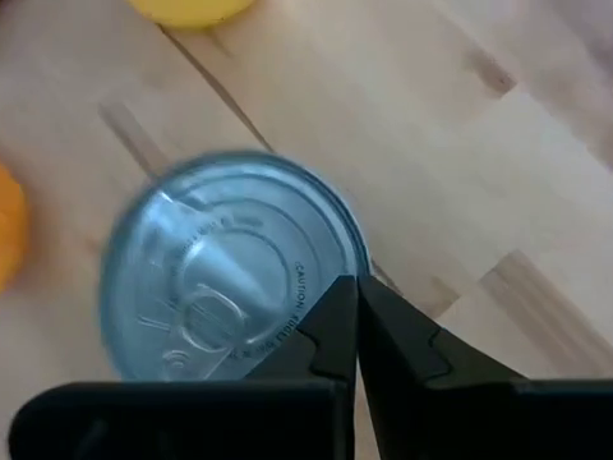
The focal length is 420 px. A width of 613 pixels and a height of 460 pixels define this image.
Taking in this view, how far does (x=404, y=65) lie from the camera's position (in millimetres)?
160

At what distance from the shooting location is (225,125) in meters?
0.17

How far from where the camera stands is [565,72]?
0.490 ft

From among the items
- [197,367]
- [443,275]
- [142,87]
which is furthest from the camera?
[142,87]

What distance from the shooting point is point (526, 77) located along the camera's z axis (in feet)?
0.50

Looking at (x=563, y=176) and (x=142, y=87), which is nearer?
(x=563, y=176)

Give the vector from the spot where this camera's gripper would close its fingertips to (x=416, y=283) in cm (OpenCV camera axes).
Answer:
(2.5, 0.2, 4.0)

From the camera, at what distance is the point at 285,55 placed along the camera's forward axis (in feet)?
0.55

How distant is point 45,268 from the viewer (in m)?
0.17

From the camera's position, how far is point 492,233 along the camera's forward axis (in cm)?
14.6

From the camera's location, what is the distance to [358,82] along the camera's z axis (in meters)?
0.16

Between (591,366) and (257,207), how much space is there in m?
0.12

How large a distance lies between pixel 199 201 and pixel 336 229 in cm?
4.4

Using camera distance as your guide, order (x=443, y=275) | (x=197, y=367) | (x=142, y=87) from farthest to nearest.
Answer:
(x=142, y=87) → (x=443, y=275) → (x=197, y=367)

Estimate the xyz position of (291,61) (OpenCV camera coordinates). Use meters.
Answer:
(-0.006, -0.068, 0.168)

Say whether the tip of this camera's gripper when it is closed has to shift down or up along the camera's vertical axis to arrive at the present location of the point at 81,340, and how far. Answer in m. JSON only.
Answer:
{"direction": "down", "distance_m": 0.026}

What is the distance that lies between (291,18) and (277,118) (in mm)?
43

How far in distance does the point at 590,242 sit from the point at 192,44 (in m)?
0.17

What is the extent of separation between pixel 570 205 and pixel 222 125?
134 mm

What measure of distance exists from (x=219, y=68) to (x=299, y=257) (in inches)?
3.66

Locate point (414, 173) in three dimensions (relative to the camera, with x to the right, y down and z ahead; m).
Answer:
(0.040, -0.021, 0.154)

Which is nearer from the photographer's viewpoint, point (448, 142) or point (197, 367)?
point (197, 367)

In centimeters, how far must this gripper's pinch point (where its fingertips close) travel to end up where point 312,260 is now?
2.6

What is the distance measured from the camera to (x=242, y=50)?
172 millimetres

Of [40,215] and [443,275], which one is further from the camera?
[40,215]

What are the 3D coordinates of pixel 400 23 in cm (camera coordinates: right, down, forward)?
(3.7, -8.2, 16.2)

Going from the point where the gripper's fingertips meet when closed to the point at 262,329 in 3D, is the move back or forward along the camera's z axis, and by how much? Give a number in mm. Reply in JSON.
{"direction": "forward", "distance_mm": 18}
